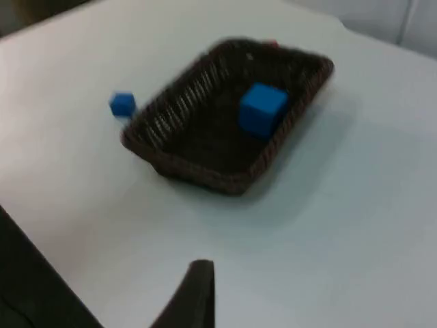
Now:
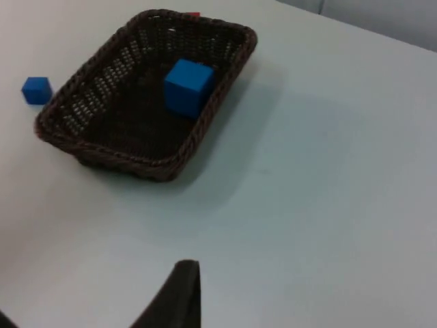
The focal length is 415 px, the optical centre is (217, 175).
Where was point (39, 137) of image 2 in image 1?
[123, 145]
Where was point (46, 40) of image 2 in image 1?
[134, 61]
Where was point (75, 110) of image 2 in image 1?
[156, 123]
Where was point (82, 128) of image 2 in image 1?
[160, 140]
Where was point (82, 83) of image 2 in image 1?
[166, 102]
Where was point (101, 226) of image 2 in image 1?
[171, 233]
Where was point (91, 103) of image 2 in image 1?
[170, 118]
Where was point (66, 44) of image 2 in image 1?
[152, 65]
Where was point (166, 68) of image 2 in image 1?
[242, 91]
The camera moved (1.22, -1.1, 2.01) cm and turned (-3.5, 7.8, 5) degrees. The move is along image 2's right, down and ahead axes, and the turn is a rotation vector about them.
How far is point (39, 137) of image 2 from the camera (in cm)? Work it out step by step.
Same point in image 1: (123, 145)
Lens distortion: small
Corrected for the turn = (123, 145) rotated by (3.5, -7.8, -5) degrees = (57, 129)
Parallax in x = 57 - 39 = 18 px
Pixels from centre = 57 - 217 = -160 px
Depth = (focal length * move right - pixels from centre * move ahead) / parallax = (415 * 1.22 - (-160) * 2.01) / 18 = (506.3 - (-321.6)) / 18 = 827.9 / 18 = 46.0 cm
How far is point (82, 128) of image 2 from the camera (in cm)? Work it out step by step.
Same point in image 1: (160, 140)
Lens distortion: small
Corrected for the turn = (160, 140) rotated by (3.5, -7.8, -5) degrees = (96, 121)
Parallax in x = 96 - 82 = 14 px
Pixels from centre = 96 - 217 = -121 px
Depth = (focal length * move right - pixels from centre * move ahead) / parallax = (415 * 1.22 - (-121) * 2.01) / 14 = (506.3 - (-243.21)) / 14 = 749.51 / 14 = 53.5 cm
